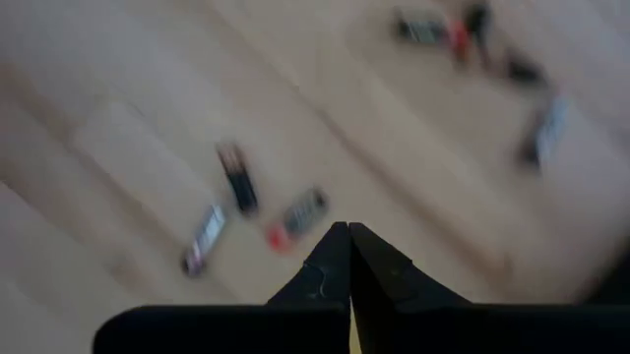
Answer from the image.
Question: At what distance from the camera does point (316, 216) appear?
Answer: 225 millimetres

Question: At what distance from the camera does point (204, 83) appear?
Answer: 222 millimetres

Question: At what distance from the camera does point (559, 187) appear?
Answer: 231 millimetres

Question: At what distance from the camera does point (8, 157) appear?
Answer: 217 millimetres

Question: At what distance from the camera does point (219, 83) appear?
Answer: 222 millimetres

